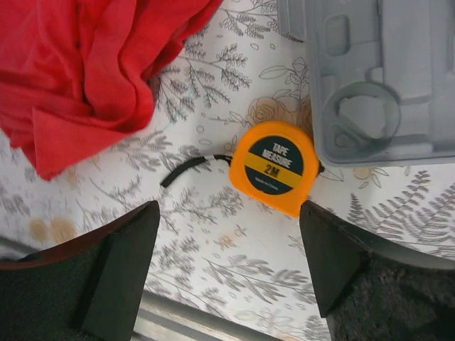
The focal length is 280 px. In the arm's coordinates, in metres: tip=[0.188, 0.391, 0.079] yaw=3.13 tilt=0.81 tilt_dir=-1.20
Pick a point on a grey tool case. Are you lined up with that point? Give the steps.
Grey tool case: at (381, 55)
Where the gripper would land if it went straight down: (256, 191)
Offset right in the picture ≈ 0.074 m
Offset up in the picture ≈ 0.086 m
Picture right, in the arm's axes = (cos(yaw), sin(yaw)) = (cos(3.13), sin(3.13)) = (-1.000, 0.012)
Picture up, in the arm's axes = (-sin(yaw), cos(yaw)) = (-0.012, -1.000)
Move = offset right × picture right + offset up × picture up = 0.074 × (-1.000, 0.012) + 0.086 × (-0.012, -1.000) = (-0.075, -0.085) m
Goal = tip + move = (0.188, 0.391) + (-0.075, -0.085) = (0.113, 0.306) m
Length of the move = √((-0.075)² + (-0.085)²) = 0.113 m
Lined up (within 0.02 m)? 0.113 ≥ 0.02, so no
